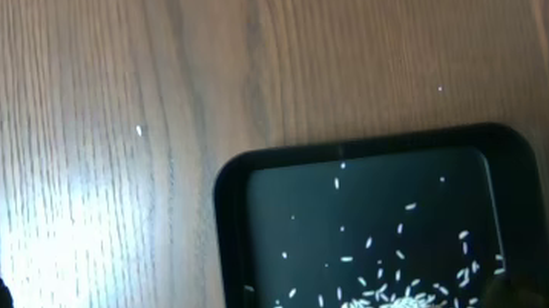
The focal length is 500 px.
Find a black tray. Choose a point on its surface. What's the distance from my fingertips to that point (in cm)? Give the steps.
Where the fingertips would meet: pixel (240, 303), depth ≈ 9.5 cm
Black tray: pixel (460, 170), depth ≈ 32.2 cm
Forward = object depth − fingertip depth = 32.2 − 9.5 = 22.7 cm
Right of the fingertips ≈ 14.0 cm
Down from the fingertips ≈ -0.6 cm
Total distance = √(forward² + right² + down²) = √(22.7² + 14.0² + (-0.6)²) = 26.7 cm
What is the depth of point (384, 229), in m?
0.320
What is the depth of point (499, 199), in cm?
31.5
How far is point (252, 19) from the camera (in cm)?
34.0
